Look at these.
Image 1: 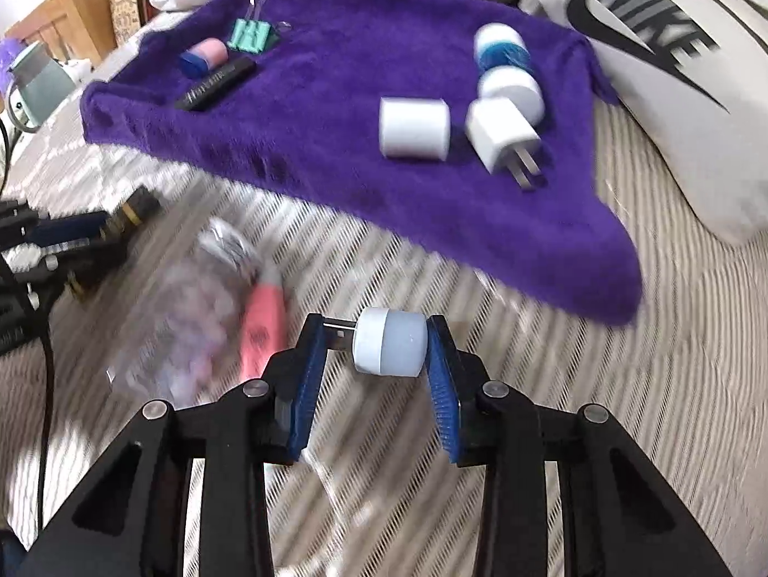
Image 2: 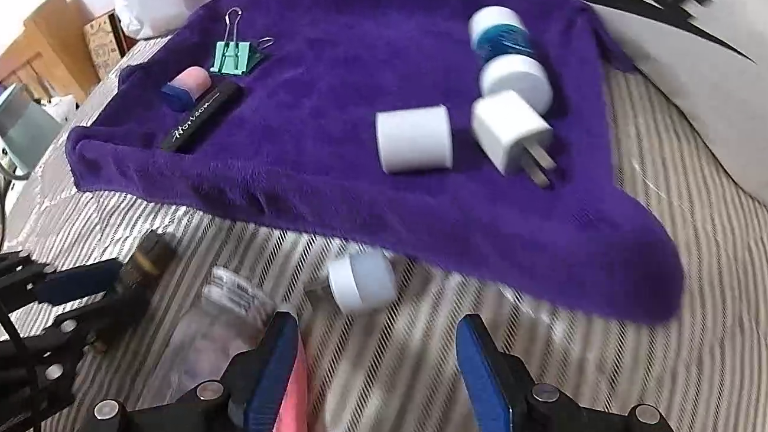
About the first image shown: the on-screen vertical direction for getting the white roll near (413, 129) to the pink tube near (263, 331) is down
